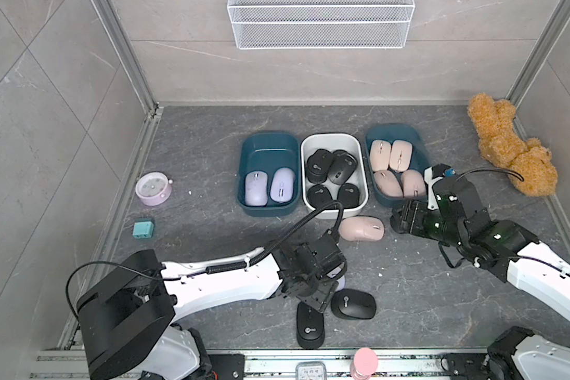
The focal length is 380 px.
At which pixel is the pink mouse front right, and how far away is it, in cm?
(385, 180), 100.4 cm
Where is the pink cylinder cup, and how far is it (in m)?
(364, 362), 0.689 m
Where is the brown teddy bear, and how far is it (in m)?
(531, 166), 0.964 m
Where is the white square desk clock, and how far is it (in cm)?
(312, 378), 73.3 cm
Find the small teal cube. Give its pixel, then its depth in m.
(142, 229), 0.933 m
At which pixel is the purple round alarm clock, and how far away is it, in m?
(154, 188), 1.004 m
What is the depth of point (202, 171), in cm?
107.7
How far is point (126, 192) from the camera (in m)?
1.07
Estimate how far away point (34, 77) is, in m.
0.76
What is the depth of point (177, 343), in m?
0.58
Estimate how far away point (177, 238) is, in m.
0.94
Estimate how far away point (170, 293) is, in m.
0.45
